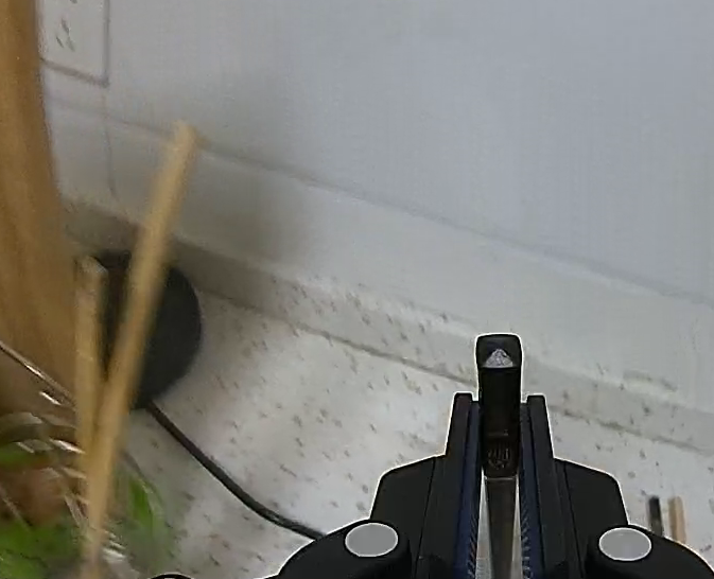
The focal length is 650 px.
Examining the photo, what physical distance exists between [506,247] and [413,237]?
0.065 m

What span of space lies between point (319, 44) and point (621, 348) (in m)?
0.298

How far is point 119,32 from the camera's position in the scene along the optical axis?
432 millimetres

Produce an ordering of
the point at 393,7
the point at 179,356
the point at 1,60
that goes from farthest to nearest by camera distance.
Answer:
the point at 179,356, the point at 393,7, the point at 1,60

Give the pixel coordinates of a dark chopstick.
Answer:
[655,515]

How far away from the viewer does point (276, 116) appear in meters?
0.430

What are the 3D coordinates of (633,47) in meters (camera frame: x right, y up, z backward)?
(0.145, 0.132, -0.313)

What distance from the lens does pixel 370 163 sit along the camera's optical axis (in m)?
0.427

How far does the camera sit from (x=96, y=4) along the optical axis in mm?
423

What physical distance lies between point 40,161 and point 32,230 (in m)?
0.027

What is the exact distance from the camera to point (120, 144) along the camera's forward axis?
0.501 m

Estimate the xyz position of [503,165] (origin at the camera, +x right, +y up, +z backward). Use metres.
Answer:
(0.089, 0.076, -0.391)

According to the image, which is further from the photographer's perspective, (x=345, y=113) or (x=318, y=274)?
(x=318, y=274)

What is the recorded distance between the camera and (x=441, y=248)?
1.474 ft

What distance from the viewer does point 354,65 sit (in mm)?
385

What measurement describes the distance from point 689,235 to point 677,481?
0.200m

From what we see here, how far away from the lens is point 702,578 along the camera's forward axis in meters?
0.066

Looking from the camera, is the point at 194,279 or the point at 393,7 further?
the point at 194,279
